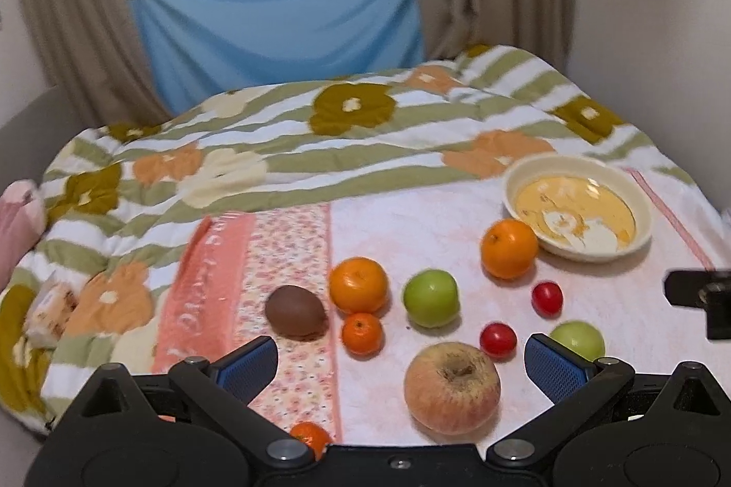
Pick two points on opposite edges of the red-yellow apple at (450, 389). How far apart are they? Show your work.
Physical span ≈ 7.1 cm
Endpoints: (403, 389), (501, 389)
Span in the image = 501 − 403 = 98 px
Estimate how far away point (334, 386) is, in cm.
32.4
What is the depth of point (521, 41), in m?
1.376
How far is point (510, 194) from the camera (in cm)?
46.1
